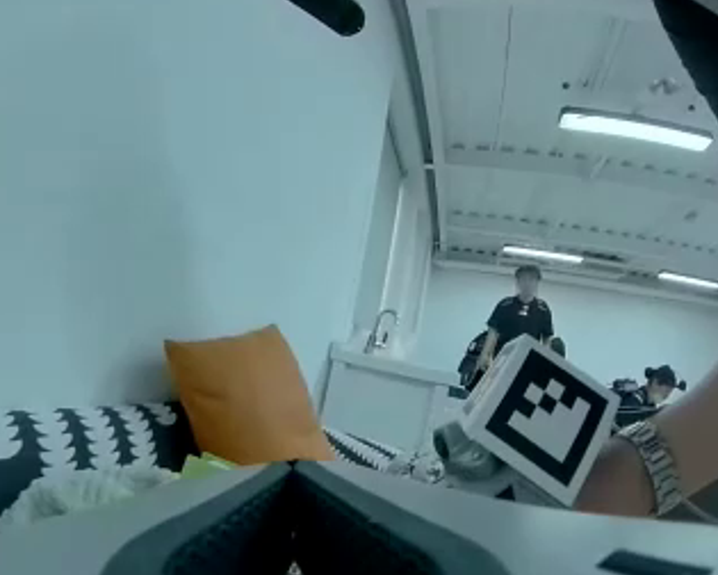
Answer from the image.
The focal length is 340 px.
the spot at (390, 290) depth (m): 3.29
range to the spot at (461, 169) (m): 3.53
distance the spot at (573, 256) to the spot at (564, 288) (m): 0.81
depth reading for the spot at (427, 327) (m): 5.65
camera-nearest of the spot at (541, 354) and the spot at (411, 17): spot at (541, 354)
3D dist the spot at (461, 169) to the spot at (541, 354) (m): 3.72
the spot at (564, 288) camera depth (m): 5.51
